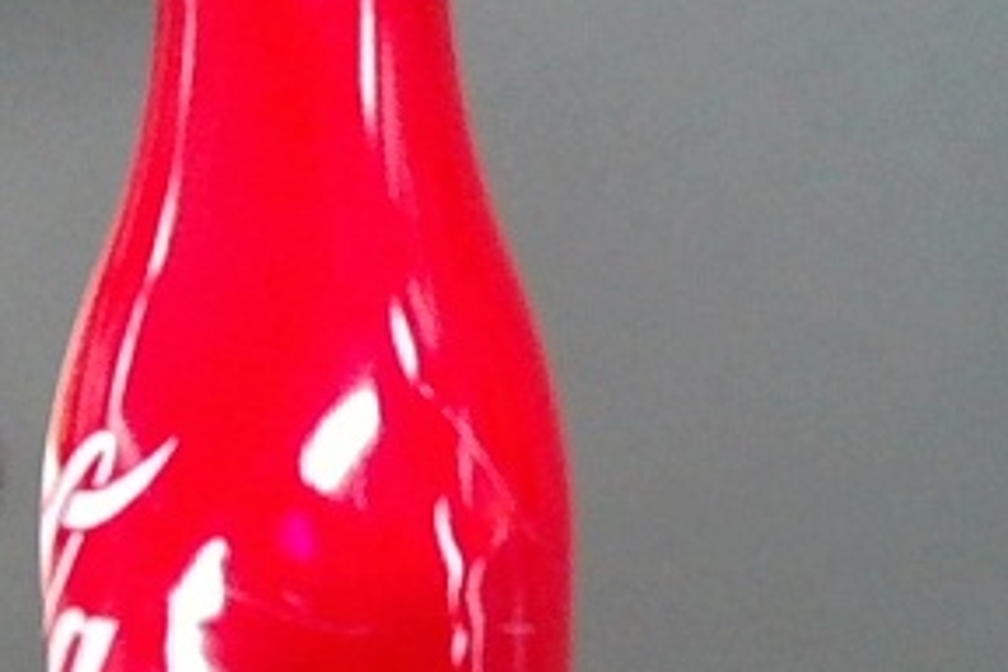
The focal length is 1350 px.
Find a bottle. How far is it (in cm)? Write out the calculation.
Position in the image: (302, 460)
Endpoints: (47, 462), (565, 462)
Apparent span = 565 − 47 = 518 px
Physical span ≈ 4.5 cm
Distance from the camera = focal length × physical span / apparent span = 1350 × 4.5 / 518 = 11.7 cm
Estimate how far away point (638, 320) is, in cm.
52.7
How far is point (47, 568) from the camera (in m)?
0.118
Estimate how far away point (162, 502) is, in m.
0.108
